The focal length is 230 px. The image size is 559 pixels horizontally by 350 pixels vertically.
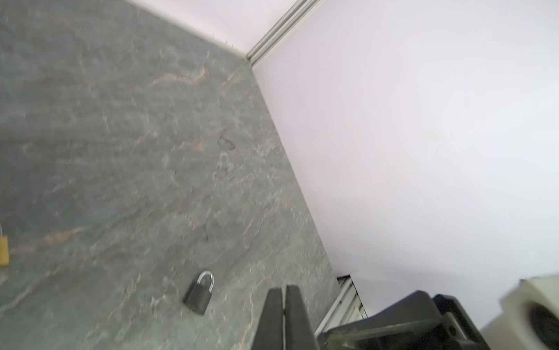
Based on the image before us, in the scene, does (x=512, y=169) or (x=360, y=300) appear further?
(x=360, y=300)

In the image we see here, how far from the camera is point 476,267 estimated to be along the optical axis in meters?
0.542

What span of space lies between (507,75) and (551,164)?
0.609 ft

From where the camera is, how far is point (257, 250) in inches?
17.99

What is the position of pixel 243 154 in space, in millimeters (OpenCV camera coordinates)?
(-82, -45, 543)

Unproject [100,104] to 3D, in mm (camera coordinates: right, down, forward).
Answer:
(-259, -96, 336)

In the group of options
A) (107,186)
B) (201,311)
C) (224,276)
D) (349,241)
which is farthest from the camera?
(349,241)

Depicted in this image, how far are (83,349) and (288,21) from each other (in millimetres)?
794

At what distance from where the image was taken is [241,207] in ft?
1.550

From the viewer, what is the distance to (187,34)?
1.837ft

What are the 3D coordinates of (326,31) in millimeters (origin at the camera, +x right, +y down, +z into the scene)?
(136, -387, 664)

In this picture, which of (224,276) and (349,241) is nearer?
(224,276)

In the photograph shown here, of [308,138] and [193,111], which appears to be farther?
[308,138]

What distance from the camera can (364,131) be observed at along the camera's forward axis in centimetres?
63.0

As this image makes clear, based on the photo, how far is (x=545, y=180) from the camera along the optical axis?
46.7cm

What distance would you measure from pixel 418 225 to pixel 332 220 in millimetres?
218

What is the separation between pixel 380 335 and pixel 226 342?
271mm

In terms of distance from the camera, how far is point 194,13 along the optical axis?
576 millimetres

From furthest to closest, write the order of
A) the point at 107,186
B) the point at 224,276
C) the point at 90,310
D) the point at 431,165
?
the point at 431,165
the point at 224,276
the point at 107,186
the point at 90,310

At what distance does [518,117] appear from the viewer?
0.476 m

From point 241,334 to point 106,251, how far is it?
222 mm

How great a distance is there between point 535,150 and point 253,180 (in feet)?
1.896

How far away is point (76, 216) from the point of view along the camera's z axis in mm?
268
